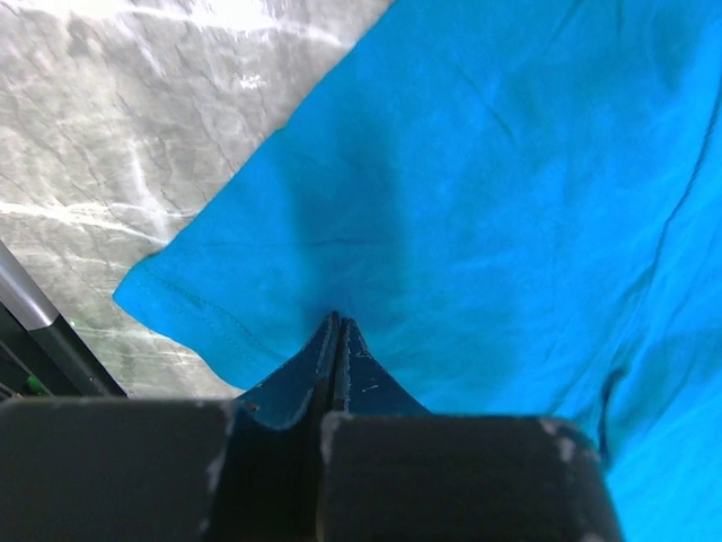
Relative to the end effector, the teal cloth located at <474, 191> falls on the right.
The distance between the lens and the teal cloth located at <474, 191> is 12.8 centimeters.
